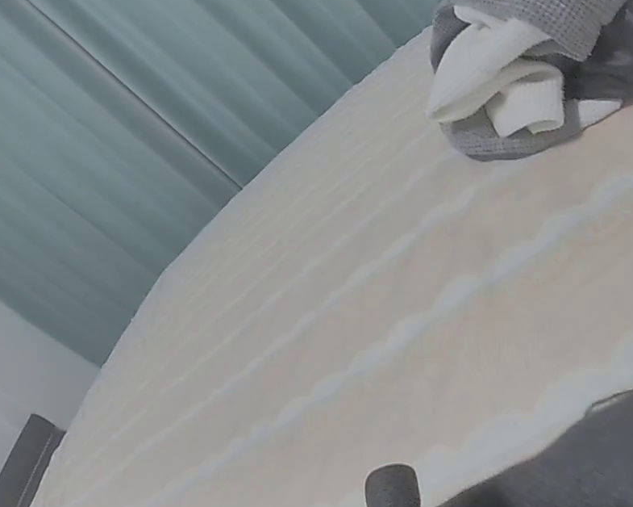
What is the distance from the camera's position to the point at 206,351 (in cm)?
43.5

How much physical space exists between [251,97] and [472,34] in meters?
1.449

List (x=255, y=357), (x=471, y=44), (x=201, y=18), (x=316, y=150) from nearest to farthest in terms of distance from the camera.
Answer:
(x=471, y=44), (x=255, y=357), (x=316, y=150), (x=201, y=18)

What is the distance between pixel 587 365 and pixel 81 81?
1.993m

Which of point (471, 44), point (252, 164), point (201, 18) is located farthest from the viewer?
point (252, 164)

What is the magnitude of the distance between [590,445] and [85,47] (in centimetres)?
198.7

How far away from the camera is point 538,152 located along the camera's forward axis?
0.718 feet

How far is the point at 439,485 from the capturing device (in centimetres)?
12.2

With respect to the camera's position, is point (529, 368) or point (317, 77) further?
point (317, 77)

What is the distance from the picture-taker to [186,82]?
1.582 m

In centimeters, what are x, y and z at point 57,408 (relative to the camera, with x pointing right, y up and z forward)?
(-156.3, -83.7, 220.3)

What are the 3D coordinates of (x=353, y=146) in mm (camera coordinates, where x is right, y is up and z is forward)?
(48, 145, 569)

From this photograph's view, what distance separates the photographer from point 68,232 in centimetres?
201.5

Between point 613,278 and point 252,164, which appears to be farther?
point 252,164

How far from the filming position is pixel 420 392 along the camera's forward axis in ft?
0.528

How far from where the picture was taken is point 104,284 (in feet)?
7.109

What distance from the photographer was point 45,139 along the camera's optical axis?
1771 millimetres

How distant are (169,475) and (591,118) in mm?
382

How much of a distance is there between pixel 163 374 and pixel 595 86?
0.547 metres

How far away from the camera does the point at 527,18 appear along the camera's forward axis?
0.565 ft

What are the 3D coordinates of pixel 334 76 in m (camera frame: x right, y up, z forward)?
(0.050, 0.637, 1.491)

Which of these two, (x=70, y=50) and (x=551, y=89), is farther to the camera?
(x=70, y=50)

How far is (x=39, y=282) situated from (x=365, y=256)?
2.517 meters
